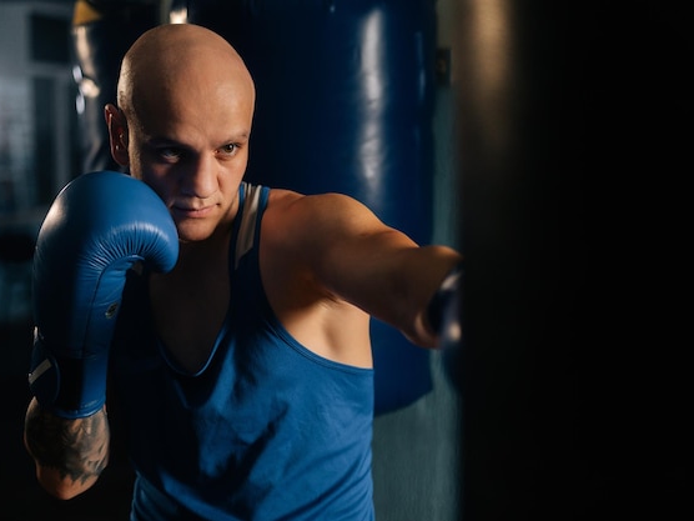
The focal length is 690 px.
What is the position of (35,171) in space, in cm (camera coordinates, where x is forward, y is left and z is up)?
(641, 290, 82)

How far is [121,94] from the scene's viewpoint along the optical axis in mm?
1058

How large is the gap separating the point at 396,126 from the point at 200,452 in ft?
2.37

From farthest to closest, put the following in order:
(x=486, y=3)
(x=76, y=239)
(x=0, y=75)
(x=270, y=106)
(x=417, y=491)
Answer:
(x=0, y=75), (x=417, y=491), (x=270, y=106), (x=76, y=239), (x=486, y=3)

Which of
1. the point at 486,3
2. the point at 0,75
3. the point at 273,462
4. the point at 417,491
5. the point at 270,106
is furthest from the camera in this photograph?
the point at 0,75

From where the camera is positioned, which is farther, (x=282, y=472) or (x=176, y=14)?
(x=176, y=14)

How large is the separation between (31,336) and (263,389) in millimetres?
4133

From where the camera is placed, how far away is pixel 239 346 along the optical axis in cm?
108

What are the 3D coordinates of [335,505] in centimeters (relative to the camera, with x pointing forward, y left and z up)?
(117, 2, -41)

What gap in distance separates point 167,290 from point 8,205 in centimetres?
548

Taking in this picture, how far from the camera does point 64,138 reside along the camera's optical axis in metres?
6.53

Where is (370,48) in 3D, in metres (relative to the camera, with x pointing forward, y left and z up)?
(1.34, -0.04, 0.41)

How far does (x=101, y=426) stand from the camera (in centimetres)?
115

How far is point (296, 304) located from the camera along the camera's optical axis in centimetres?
105

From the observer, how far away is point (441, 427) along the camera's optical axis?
1775mm

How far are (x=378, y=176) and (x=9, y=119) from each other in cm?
577

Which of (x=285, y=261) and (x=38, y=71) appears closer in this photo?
(x=285, y=261)

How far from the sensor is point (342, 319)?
3.62 ft

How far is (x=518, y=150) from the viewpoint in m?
0.32

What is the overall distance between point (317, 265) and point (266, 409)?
0.28 metres

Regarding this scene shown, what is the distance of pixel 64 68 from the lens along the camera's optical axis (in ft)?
21.6

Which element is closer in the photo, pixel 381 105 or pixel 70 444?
pixel 70 444

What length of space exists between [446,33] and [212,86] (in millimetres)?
830
